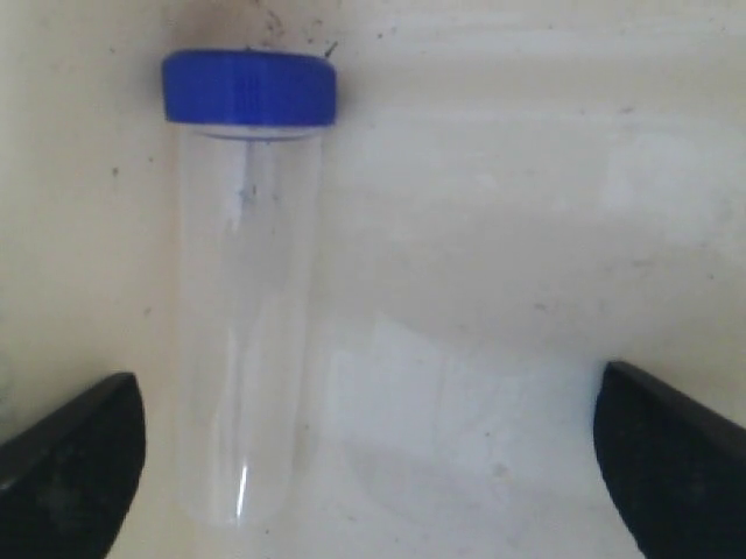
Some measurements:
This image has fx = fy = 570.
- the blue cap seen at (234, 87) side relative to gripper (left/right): left
